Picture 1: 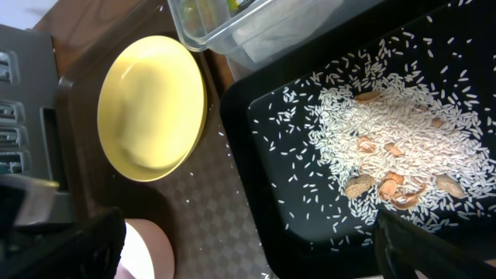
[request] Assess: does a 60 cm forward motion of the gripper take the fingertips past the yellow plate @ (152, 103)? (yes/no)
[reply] yes
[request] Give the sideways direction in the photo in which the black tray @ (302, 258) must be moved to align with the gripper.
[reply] left
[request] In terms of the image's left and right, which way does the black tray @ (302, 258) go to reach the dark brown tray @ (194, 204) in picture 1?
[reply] left
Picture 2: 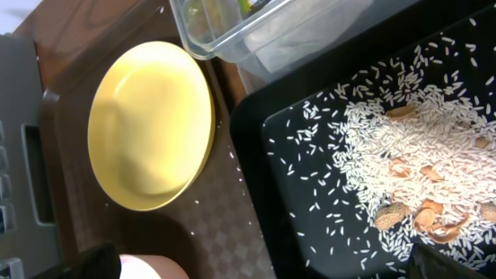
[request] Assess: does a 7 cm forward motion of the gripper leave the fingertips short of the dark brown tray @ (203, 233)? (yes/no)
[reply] yes
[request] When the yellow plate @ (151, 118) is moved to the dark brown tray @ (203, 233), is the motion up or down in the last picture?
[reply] down
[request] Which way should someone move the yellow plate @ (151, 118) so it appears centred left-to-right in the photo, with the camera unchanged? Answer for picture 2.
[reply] right
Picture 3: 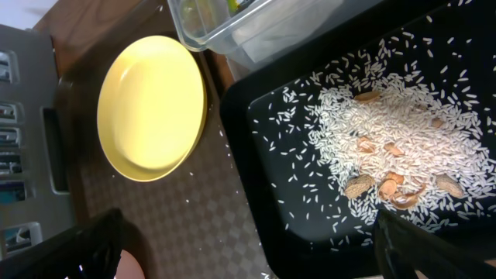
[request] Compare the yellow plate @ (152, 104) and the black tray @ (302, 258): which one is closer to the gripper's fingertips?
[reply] the black tray
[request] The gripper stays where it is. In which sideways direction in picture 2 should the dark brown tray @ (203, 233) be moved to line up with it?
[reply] right
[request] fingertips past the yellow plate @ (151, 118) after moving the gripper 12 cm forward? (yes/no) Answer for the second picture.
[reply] no
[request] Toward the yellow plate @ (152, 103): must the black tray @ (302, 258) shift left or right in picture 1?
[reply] left
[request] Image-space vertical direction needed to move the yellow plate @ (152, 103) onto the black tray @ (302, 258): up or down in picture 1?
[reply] down
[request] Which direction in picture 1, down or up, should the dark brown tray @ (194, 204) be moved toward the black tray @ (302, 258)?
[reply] down
